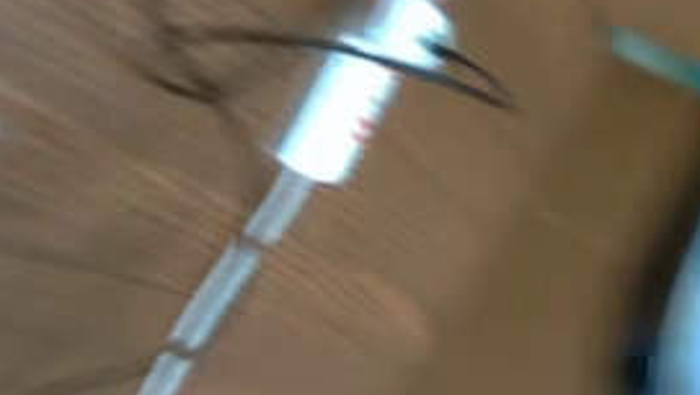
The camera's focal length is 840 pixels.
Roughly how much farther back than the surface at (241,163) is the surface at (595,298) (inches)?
12.2 in
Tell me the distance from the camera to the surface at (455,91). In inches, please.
29.9 in
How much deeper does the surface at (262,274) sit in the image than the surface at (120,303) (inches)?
4.0 in
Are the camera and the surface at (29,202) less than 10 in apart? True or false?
false
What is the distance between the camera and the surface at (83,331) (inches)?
21.9 in
